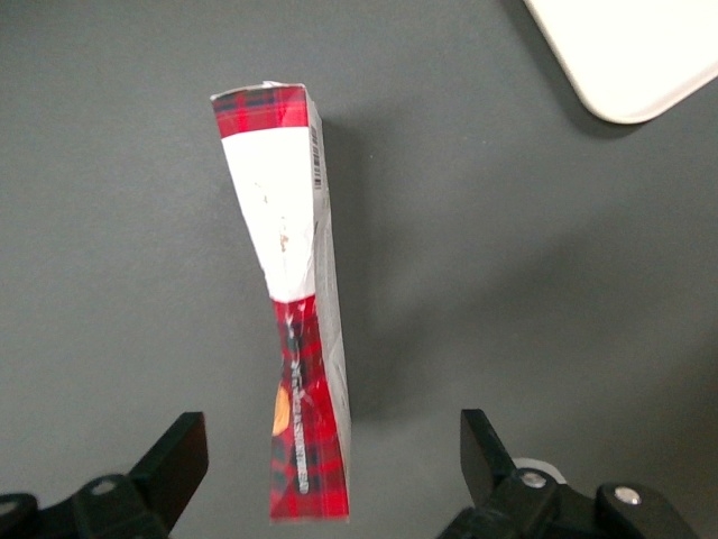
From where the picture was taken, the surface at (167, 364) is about thirty-one centimetres away.
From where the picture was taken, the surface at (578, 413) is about thirty-two centimetres away.
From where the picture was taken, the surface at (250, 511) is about thirty-four centimetres away.
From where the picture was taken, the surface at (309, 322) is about nineteen centimetres away.
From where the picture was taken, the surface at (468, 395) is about thirty-two centimetres away.
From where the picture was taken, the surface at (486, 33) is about twenty-seven centimetres away.
